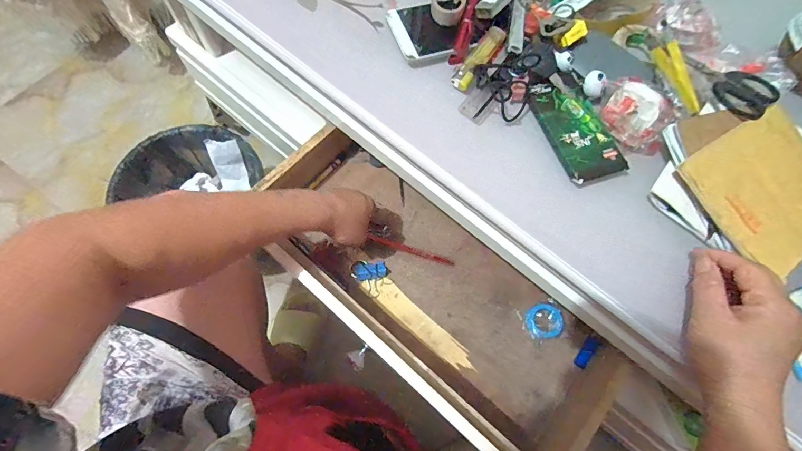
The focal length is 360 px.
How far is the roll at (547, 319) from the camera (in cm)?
49.7
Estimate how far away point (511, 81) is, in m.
0.367
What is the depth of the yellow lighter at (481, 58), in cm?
39.1
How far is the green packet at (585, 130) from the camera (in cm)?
36.7
